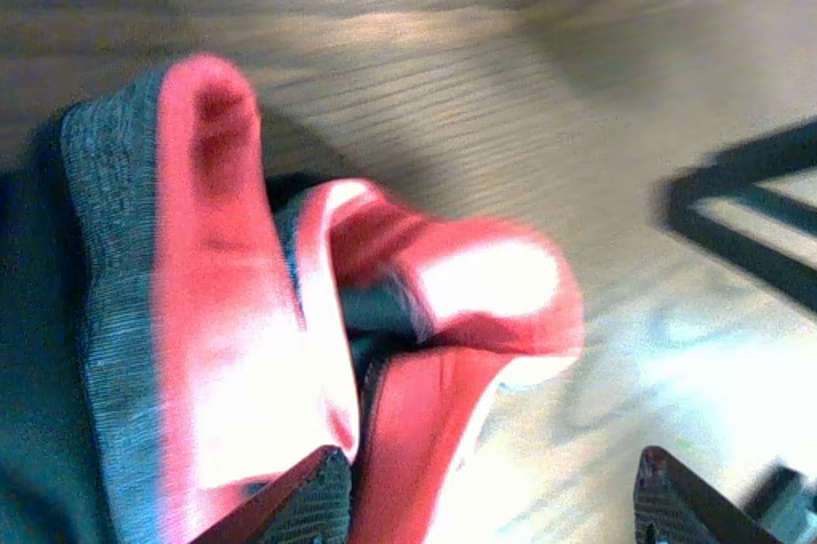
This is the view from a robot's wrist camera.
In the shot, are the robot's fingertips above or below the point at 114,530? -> above
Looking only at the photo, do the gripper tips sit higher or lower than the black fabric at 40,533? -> higher
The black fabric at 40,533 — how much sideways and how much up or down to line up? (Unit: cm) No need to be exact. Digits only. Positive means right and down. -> [-14, 7]
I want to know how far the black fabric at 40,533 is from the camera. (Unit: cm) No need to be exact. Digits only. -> 17
